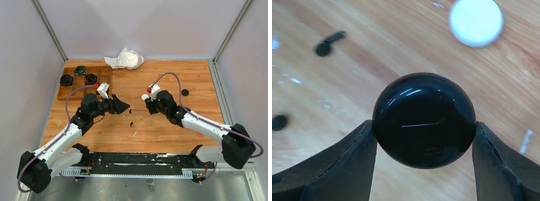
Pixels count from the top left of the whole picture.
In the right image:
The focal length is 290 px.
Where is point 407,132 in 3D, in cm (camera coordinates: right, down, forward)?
(0.1, 1.5, 13.1)

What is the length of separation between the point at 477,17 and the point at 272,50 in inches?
7.56

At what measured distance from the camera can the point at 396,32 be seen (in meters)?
0.276

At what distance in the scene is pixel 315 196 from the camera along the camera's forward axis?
7.5 cm

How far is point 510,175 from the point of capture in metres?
0.079

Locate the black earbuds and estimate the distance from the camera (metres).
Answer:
(330, 42), 0.274 metres

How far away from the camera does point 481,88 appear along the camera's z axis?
0.266m

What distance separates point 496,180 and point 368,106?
190 mm

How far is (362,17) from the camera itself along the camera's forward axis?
27.9 cm

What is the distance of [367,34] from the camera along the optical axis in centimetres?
27.7

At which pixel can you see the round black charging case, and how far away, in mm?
(423,119), 128 mm

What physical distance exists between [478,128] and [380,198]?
156mm

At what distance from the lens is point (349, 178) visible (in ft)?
0.336

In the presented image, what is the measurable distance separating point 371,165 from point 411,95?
0.039 meters

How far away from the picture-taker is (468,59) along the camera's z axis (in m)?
0.269

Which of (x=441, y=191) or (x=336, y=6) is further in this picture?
(x=336, y=6)

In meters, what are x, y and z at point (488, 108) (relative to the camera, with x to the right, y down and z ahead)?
(0.078, 0.008, 0.263)

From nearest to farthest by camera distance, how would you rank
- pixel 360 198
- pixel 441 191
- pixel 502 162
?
pixel 502 162, pixel 360 198, pixel 441 191

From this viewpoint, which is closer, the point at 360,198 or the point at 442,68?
the point at 360,198
